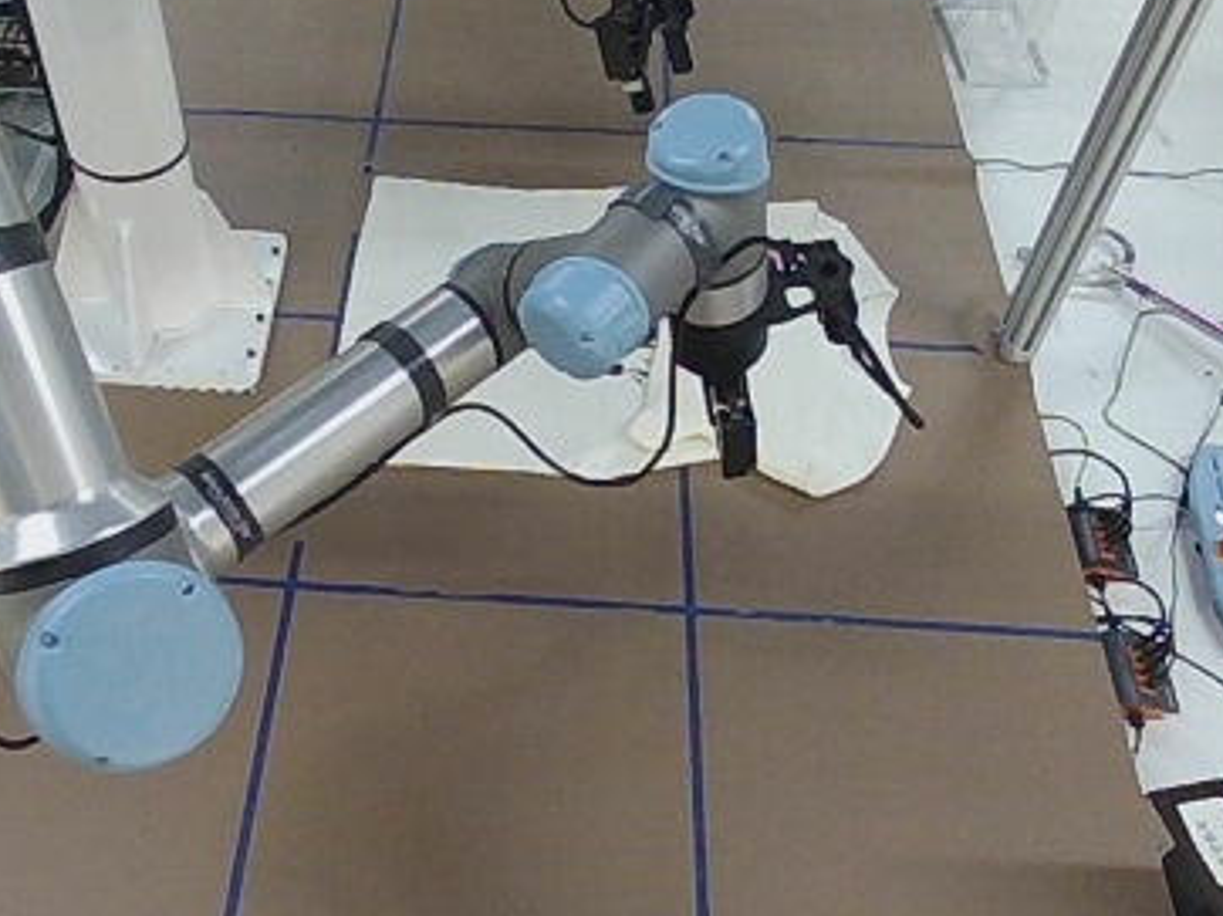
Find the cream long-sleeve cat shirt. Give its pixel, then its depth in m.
(815, 403), 1.399 m
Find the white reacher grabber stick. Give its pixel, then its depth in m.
(1113, 258), 1.708 m
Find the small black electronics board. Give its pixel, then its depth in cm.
(1103, 532), 137.5 cm
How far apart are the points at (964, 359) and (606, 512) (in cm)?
48.8
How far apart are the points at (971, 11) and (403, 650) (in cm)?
155.5
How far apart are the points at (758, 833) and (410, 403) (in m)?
0.505
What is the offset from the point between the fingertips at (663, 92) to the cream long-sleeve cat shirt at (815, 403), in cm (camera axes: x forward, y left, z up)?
12.6, -19.1, -29.4
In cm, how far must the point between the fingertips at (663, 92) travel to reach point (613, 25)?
11.6
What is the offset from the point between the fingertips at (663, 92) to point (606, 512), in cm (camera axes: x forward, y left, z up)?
3.7, 5.4, -42.4
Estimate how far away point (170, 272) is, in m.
1.365
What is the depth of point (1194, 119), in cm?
189.6
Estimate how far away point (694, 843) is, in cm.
109.3
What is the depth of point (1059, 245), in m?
1.301
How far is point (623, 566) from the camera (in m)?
1.268
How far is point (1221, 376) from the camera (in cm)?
156.8
